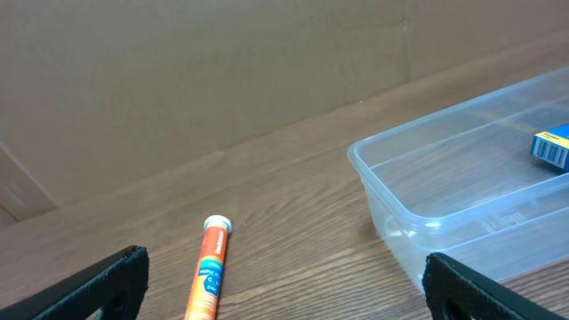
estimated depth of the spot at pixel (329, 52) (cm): 57.6
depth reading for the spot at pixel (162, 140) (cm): 59.0
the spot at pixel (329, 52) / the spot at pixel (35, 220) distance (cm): 69.7
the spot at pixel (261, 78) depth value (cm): 57.2
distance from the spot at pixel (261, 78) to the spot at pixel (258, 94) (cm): 3.3
